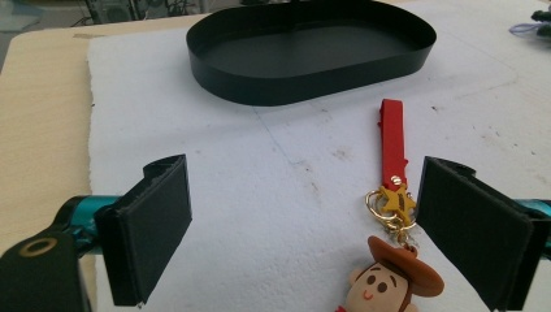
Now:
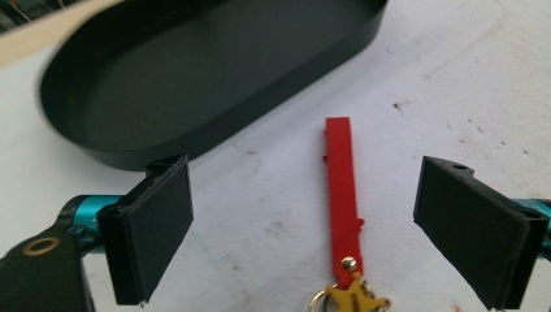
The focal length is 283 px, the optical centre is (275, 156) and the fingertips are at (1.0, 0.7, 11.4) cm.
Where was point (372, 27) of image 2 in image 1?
[420, 57]
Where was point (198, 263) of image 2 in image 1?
[279, 161]
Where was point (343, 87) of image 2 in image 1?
[394, 91]
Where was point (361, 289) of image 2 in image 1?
[406, 195]
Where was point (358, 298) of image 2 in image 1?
[403, 197]
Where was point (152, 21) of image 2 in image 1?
[257, 28]
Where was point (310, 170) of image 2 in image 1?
[367, 128]
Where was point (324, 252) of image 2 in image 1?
[376, 175]
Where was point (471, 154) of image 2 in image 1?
[490, 145]
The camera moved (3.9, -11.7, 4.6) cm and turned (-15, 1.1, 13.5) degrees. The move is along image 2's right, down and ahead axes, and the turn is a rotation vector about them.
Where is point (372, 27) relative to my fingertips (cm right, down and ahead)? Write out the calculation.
Match in image 1: (420, 57)
Lens distortion: small
Without the rotation = (420, 57) rotated by (15, -1.1, -13.5) degrees = (395, -73)
Parallax in y = -73 - 27 = -100 px
Pixels from centre = -73 - 156 = -229 px
Depth = (focal length · move down - pixels from centre · move ahead) / parallax = (283 · (-11.7) - (-229) · 4.6) / (-100) = (-3311.1 - (-1053.4)) / (-100) = -2257.7 / (-100) = 22.6 cm
Right of the camera = (x - centre x) · depth / focal length = (372 - 275) · 22.6 / 283 = 7.7 cm
Down from the camera = (y - centre y) · depth / focal length = (27 - 156) · 22.6 / 283 = -10.3 cm
Offset = (right, down, depth) - fingertips = (7.7, -10.3, 22.6) - (1.0, 0.7, 11.4) = (6.7, -11.0, 11.2) cm
If I closed now, would that point be between the fingertips? no
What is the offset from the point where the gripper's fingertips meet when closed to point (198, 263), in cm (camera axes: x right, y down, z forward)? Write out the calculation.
Match in image 1: (279, 161)
Lens distortion: small
Without the rotation = (279, 161) rotated by (15, -1.1, -13.5) degrees = (266, 86)
Parallax in y = 86 - 263 = -177 px
Pixels from centre = 86 - 156 = -70 px
Depth = (focal length · move down - pixels from centre · move ahead) / parallax = (283 · (-11.7) - (-70) · 4.6) / (-177) = (-3311.1 - (-322)) / (-177) = -2989.1 / (-177) = 16.9 cm
Right of the camera = (x - centre x) · depth / focal length = (198 - 275) · 16.9 / 283 = -4.6 cm
Down from the camera = (y - centre y) · depth / focal length = (263 - 156) · 16.9 / 283 = 6.4 cm
Offset = (right, down, depth) - fingertips = (-4.6, 6.4, 16.9) - (1.0, 0.7, 11.4) = (-5.6, 5.7, 5.5) cm
If I closed now, would that point be between the fingertips? no
